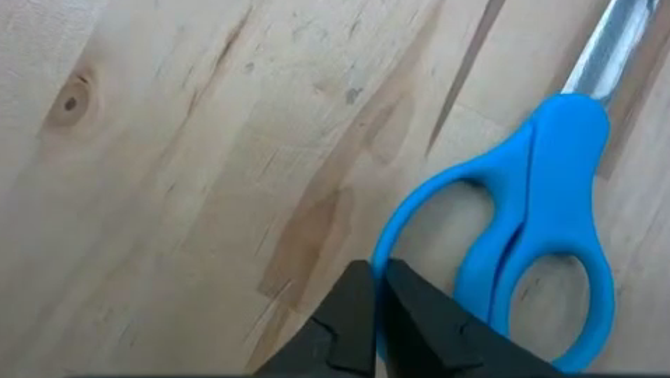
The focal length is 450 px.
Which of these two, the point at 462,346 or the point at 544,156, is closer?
the point at 462,346

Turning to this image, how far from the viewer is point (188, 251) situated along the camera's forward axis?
0.103m

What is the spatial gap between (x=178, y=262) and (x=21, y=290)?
0.037 m

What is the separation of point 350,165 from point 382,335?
38mm

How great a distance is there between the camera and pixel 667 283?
0.345ft

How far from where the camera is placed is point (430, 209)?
0.357 feet

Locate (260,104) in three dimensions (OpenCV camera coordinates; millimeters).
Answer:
(-17, -19, 104)

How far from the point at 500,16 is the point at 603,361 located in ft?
0.280

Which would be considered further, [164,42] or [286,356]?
[164,42]

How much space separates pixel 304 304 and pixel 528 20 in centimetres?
8.5

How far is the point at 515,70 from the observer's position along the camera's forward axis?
10.7 cm

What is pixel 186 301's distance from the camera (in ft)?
0.339

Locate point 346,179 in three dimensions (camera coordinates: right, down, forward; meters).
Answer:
(0.003, -0.002, 0.104)

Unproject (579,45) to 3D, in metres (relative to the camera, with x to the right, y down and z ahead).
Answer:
(0.058, -0.034, 0.108)

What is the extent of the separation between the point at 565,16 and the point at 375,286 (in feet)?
0.256

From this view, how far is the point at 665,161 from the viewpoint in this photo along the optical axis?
0.106m

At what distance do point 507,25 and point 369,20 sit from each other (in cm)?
3.2

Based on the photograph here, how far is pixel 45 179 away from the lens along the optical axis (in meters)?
0.103

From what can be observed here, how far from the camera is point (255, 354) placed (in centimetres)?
10.6

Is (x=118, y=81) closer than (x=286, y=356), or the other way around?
(x=286, y=356)

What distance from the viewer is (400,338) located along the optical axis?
0.263ft
